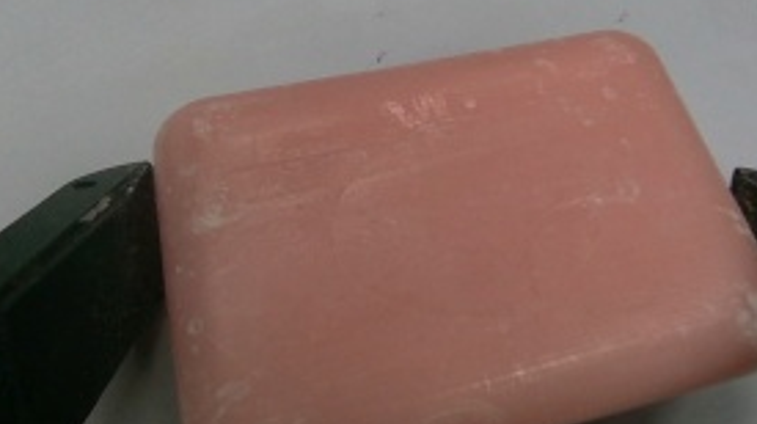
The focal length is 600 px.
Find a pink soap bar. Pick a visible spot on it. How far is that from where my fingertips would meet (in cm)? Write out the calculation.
Where the fingertips would meet: at (428, 194), depth ≈ 11.4 cm
Pink soap bar: at (469, 271), depth ≈ 7.3 cm
Ahead = object depth − fingertip depth = 7.3 − 11.4 = -4.1 cm
Right of the fingertips ≈ 0.2 cm
Down from the fingertips ≈ 0.7 cm
Distance = √(ahead² + right² + down²) = √((-4.1)² + 0.2² + 0.7²) = 4.2 cm
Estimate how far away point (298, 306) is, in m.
0.070
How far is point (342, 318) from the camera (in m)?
0.070
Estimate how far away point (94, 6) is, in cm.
12.0
